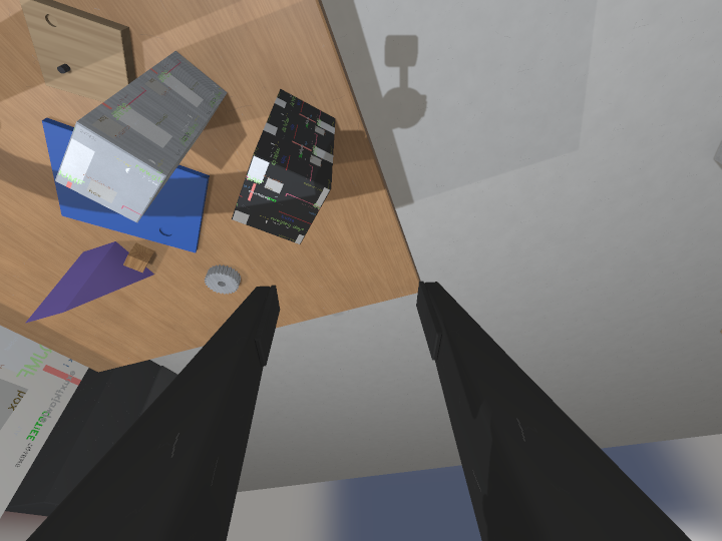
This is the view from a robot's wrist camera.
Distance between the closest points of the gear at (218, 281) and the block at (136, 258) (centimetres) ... 7.5 cm
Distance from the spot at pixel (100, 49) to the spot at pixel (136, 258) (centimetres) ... 25.7 cm
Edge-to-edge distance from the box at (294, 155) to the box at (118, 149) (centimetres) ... 4.5 cm
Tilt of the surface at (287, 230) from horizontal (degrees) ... 0°
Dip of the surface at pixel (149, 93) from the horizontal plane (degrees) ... 90°
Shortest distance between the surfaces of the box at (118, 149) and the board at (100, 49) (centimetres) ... 1.4 cm
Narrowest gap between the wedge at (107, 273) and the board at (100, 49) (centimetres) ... 21.0 cm
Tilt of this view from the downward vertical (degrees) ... 46°
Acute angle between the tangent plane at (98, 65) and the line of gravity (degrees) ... 90°
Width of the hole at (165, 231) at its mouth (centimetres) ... 1.6 cm
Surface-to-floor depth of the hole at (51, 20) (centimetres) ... 0.3 cm
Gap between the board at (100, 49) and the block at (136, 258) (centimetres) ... 20.5 cm
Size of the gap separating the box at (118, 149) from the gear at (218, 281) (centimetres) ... 20.9 cm
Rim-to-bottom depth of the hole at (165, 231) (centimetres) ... 0.3 cm
